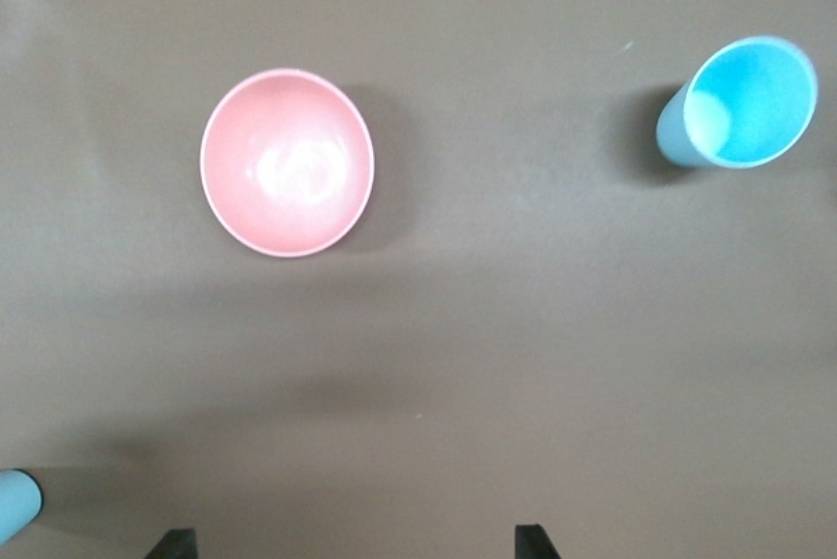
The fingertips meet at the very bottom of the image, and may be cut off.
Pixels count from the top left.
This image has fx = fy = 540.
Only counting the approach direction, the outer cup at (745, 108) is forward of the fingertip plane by 24.6 cm.
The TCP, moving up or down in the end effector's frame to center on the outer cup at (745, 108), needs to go 19.8 cm up.
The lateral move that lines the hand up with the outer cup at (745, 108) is 26.8 cm right.
